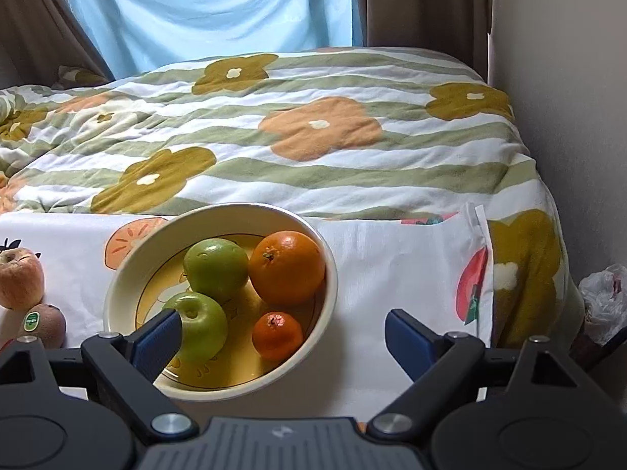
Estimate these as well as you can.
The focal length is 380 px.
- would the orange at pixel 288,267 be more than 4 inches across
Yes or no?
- no
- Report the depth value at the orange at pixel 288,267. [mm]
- roughly 279 millimeters
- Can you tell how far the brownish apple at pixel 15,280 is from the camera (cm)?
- roughly 31.8 centimeters
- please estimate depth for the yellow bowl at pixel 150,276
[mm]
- roughly 349 millimeters
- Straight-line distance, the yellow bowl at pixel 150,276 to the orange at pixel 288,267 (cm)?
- roughly 15.0 centimeters
